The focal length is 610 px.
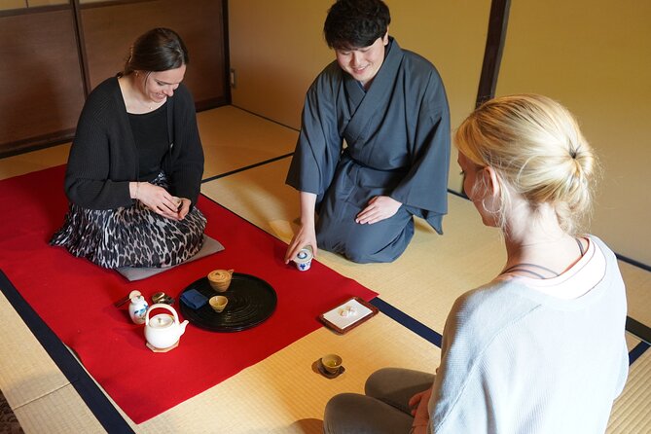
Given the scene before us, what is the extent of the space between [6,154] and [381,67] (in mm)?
2508

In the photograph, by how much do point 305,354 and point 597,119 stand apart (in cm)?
177

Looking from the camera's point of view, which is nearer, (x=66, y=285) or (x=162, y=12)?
(x=66, y=285)

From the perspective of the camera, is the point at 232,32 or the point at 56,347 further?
the point at 232,32

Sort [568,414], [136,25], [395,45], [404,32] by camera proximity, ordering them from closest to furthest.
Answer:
[568,414], [395,45], [404,32], [136,25]

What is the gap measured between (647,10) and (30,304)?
2775mm

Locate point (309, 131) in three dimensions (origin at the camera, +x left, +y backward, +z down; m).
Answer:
(0.07, -2.77, -0.39)

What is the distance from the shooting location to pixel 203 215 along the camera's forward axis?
3029 millimetres

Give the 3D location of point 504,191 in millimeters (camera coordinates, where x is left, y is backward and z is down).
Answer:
(-342, -1164, -49)

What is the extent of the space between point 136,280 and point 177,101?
787 mm

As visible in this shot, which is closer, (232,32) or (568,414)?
(568,414)

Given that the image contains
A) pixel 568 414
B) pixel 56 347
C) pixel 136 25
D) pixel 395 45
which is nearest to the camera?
pixel 568 414

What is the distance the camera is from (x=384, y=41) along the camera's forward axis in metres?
2.46

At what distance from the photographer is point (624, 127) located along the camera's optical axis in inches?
109

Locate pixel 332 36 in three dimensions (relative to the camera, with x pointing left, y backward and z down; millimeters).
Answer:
(-26, -2309, -685)

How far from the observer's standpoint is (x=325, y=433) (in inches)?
62.7

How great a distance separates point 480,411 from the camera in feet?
3.69

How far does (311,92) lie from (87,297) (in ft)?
4.25

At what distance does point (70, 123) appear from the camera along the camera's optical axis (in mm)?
4035

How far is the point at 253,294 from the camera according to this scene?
8.02 ft

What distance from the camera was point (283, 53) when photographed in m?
4.32

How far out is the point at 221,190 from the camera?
3402 millimetres

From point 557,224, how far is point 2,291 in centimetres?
216
